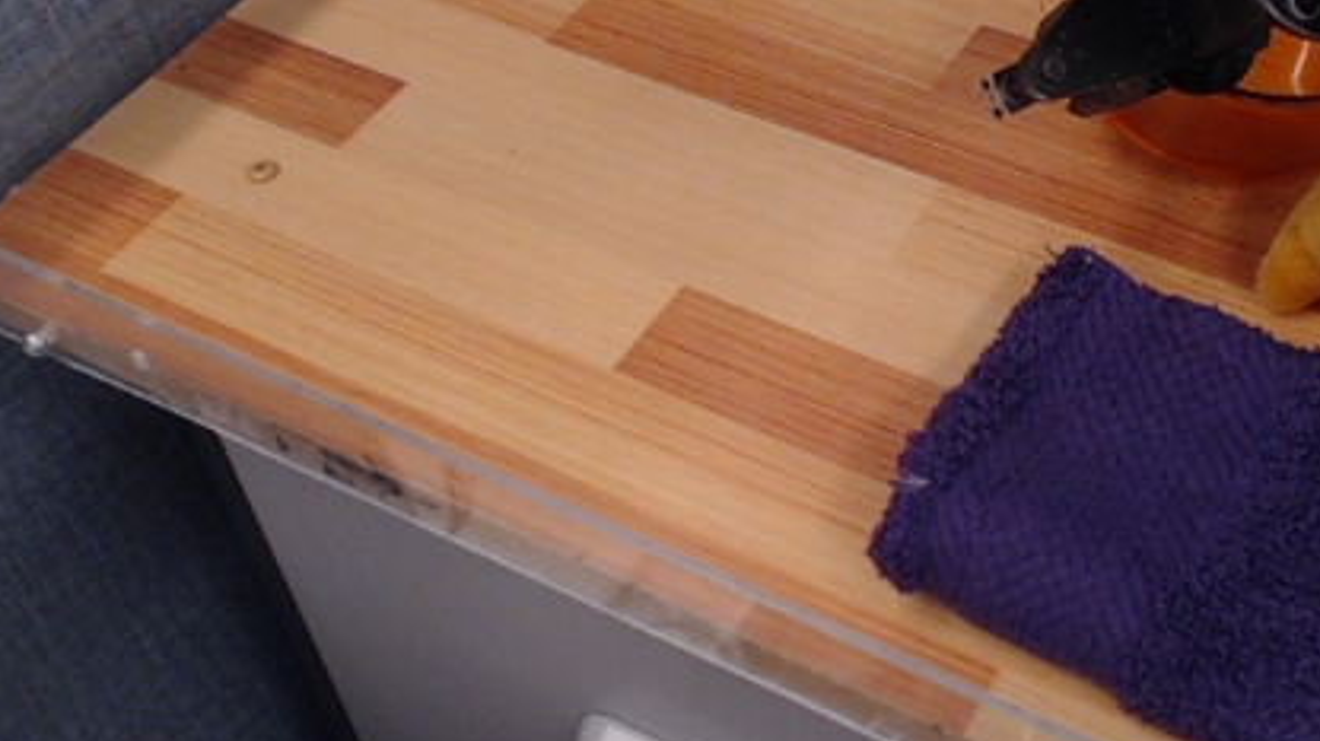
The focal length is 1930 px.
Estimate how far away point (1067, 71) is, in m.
0.41
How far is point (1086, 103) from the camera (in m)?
0.46
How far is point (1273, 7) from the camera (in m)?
0.38
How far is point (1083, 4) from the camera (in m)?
0.41
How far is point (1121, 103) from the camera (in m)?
0.44
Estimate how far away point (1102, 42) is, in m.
0.41
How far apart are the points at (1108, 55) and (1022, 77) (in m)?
0.02
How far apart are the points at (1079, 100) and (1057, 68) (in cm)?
5.6
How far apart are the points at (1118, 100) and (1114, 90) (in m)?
0.002
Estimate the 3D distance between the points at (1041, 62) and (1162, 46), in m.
0.03
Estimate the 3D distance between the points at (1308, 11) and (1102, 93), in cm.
7.6
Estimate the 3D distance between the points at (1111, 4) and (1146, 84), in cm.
2.5
